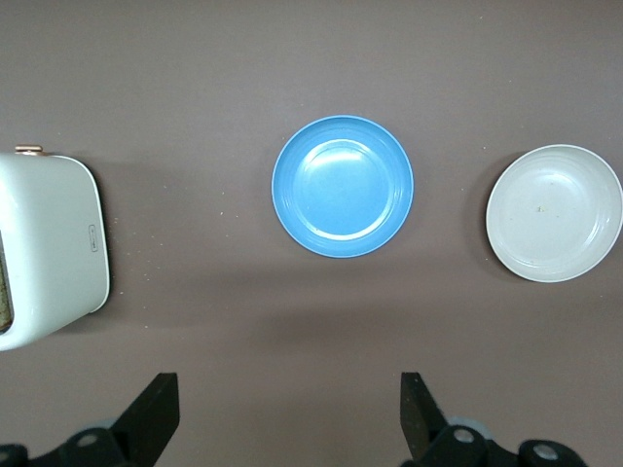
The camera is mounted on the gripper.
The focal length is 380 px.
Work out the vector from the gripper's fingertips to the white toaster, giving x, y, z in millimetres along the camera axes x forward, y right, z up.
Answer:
(275, -295, 9)
